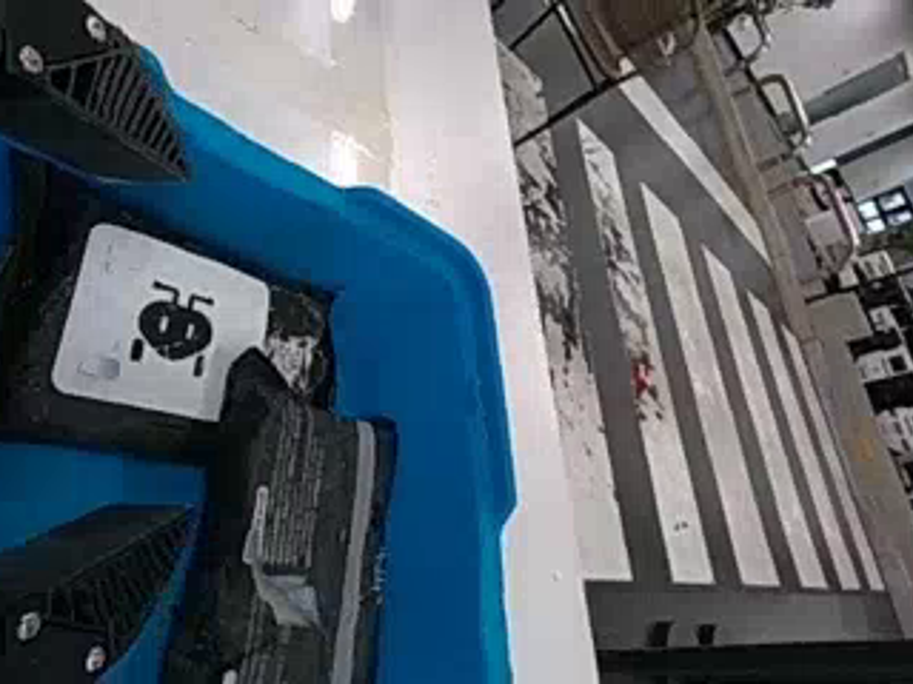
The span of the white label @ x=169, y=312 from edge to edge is 58 mm.
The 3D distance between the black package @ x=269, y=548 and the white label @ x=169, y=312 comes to 86 mm.
